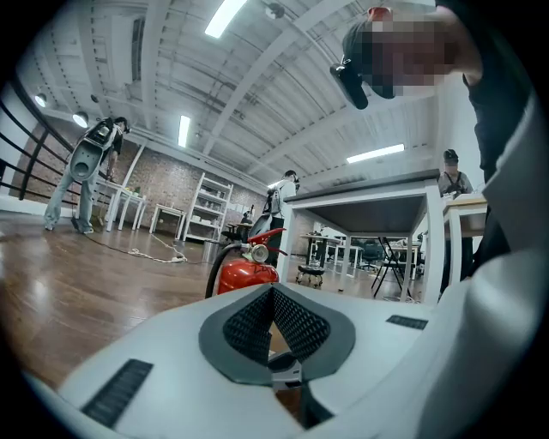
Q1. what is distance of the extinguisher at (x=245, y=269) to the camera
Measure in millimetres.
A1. 237mm

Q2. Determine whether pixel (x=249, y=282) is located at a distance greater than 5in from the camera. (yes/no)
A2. yes

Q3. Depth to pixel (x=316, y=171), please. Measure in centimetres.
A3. 417.4cm

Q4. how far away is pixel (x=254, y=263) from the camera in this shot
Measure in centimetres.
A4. 25.7cm

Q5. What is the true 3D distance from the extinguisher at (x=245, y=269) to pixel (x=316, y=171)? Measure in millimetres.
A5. 4546mm

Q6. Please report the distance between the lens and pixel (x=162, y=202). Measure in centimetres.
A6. 311.3cm

